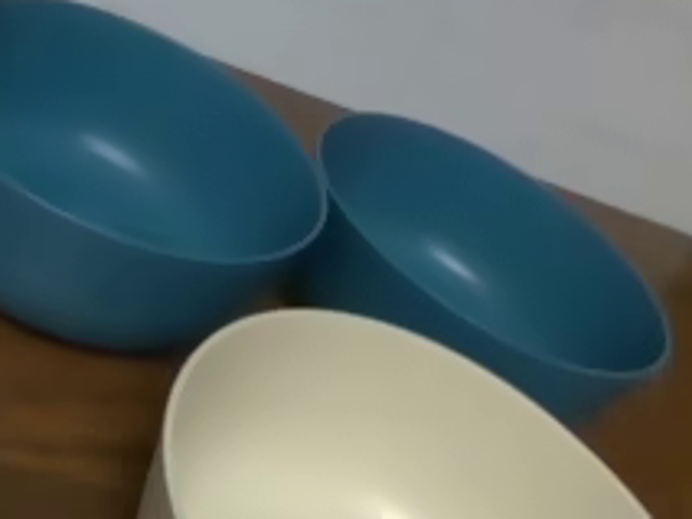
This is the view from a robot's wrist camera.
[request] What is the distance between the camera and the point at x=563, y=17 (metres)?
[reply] 0.66 metres.
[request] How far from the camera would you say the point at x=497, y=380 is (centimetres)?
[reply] 36 centimetres.
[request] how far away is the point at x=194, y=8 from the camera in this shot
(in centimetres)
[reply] 60 centimetres.
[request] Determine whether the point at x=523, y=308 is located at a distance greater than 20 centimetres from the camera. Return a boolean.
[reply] True
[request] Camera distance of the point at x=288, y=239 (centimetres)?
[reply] 40 centimetres.
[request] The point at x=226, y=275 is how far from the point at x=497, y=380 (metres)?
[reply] 0.09 metres.
